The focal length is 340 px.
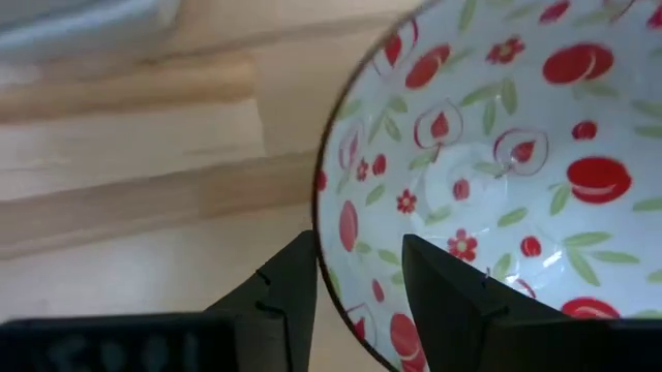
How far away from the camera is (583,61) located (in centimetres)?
12.0

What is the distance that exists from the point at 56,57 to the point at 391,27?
12.9 cm

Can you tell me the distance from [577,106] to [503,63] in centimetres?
3.9

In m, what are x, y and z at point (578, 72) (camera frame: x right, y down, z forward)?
(0.091, -0.043, 0.123)

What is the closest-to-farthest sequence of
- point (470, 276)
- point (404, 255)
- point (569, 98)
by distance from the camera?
point (470, 276) < point (404, 255) < point (569, 98)

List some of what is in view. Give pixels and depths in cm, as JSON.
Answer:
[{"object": "floral bowl", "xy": [498, 176], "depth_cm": 13.6}]

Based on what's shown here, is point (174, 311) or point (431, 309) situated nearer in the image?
point (431, 309)

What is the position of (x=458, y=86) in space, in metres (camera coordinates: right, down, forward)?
(0.044, -0.036, 0.118)

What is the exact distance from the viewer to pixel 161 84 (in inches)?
5.10

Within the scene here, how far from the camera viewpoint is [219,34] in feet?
0.42

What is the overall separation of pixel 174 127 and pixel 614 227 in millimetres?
182

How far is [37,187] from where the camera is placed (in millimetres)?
132

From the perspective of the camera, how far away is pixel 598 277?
0.14 metres

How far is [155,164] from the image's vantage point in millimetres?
133

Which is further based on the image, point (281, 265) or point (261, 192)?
point (261, 192)

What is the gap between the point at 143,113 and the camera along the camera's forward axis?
0.13m

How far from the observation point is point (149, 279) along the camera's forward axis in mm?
137

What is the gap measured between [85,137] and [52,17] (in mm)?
45
